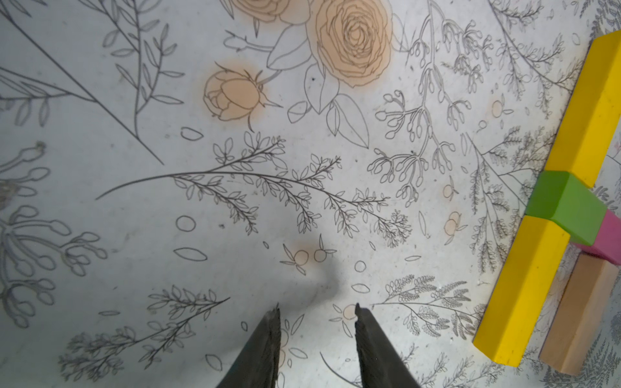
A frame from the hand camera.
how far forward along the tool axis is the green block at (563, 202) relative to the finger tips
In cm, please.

5.6

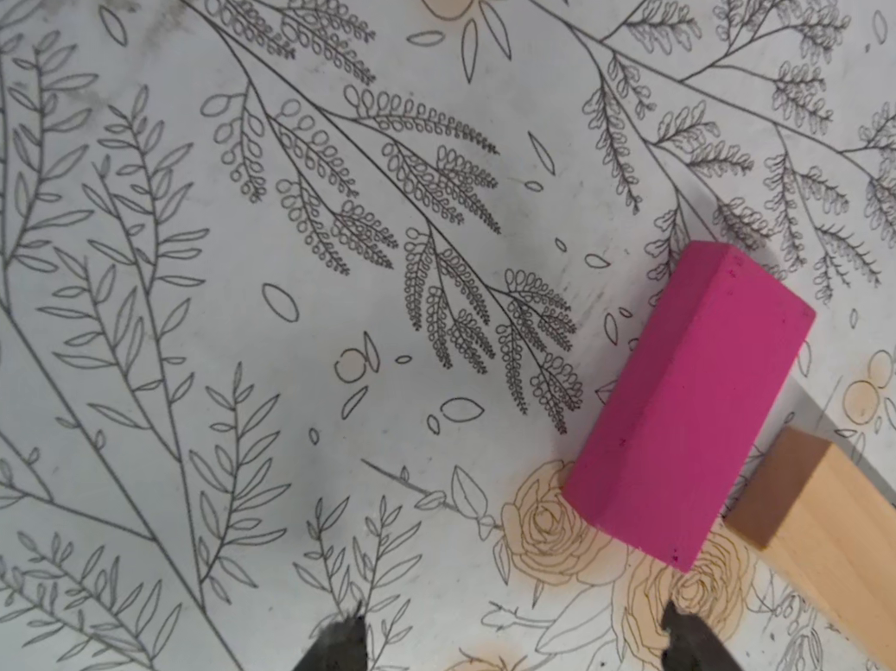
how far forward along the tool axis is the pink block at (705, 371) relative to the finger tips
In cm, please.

3.9

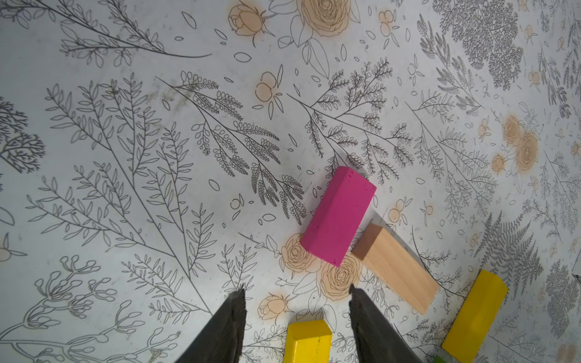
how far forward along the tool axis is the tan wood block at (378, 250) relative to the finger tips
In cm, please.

5.3

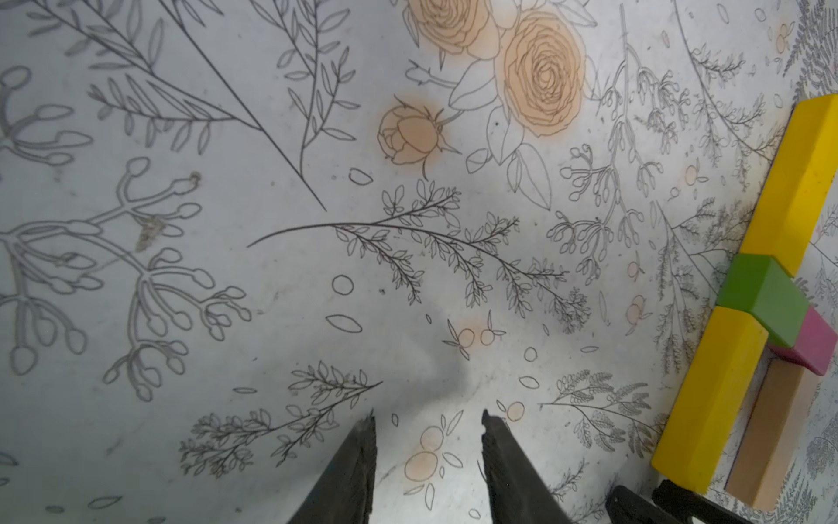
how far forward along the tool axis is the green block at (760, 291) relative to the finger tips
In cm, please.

6.5

